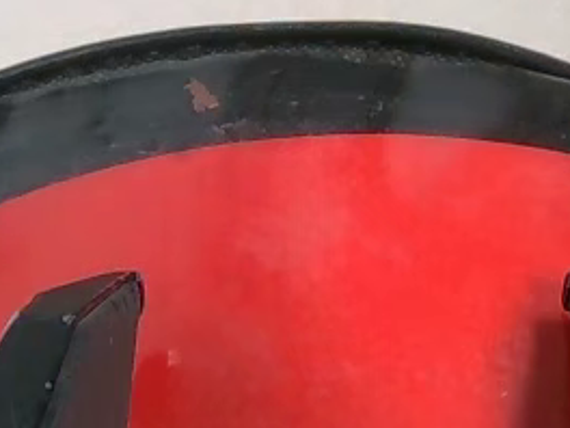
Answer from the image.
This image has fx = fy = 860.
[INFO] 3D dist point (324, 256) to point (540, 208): 3.1 centimeters.
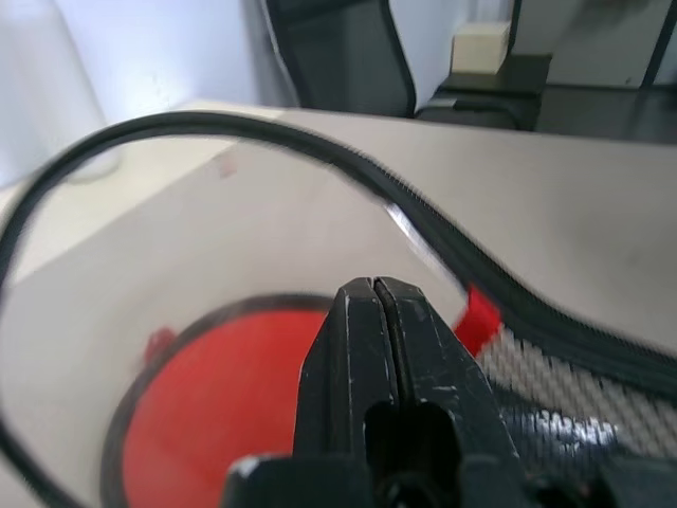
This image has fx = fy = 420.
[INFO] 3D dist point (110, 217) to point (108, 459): 31.6 centimeters.
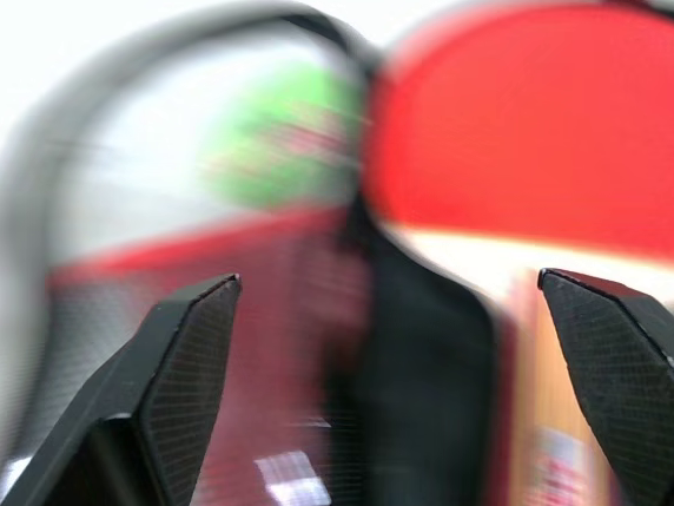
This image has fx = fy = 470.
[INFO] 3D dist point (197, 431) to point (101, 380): 2.0 centimeters.
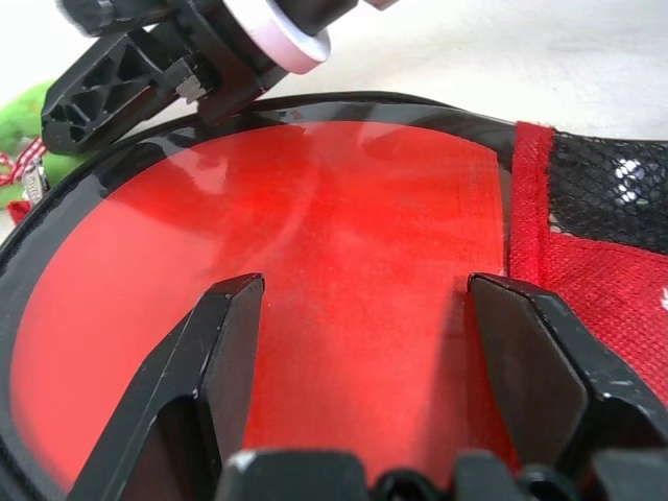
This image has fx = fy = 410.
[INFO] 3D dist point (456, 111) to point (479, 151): 2.6 centimeters.
